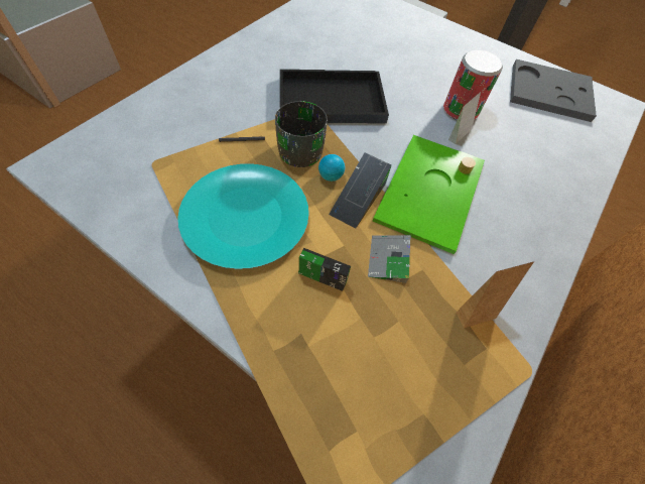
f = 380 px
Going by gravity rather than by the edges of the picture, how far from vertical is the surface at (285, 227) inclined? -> 72 deg.
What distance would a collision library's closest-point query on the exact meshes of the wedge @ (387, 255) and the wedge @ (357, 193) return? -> 3 cm.
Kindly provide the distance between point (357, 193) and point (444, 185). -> 16 cm.
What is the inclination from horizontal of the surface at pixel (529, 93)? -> 0 deg.
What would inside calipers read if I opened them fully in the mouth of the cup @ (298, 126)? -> 8 cm.
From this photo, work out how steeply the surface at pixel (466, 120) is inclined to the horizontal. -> 77 deg.
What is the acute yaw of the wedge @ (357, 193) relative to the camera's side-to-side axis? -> 59 deg.
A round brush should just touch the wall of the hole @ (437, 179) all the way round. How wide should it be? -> 5 cm.
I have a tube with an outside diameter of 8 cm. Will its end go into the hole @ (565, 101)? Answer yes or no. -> No.
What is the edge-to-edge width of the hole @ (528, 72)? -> 5 cm.
